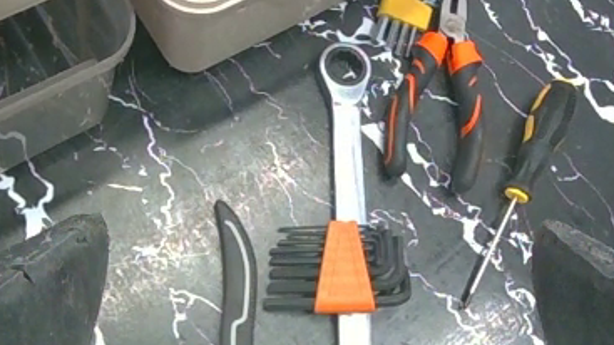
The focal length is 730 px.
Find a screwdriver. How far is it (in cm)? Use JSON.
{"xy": [556, 106], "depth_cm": 44.1}
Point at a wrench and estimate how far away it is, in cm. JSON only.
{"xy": [343, 66], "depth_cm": 44.4}
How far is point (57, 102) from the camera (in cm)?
31.4
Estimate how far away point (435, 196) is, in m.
0.431
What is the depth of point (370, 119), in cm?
43.7
